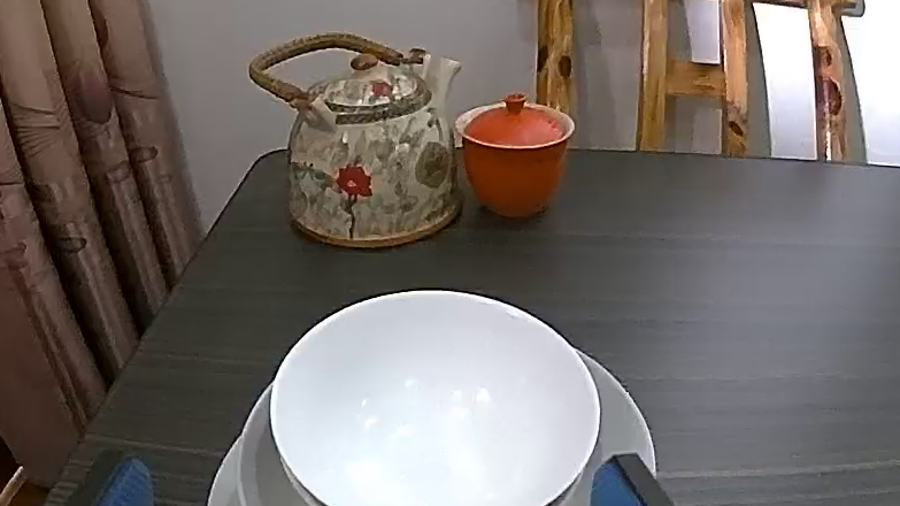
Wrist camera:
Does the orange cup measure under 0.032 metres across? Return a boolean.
false
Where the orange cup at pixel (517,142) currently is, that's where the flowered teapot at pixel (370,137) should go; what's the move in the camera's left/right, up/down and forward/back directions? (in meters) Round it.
right: 0.10 metres, down: 0.00 metres, forward: 0.01 metres
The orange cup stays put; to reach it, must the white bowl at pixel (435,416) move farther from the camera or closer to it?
farther
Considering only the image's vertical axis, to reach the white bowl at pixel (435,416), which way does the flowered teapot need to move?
down
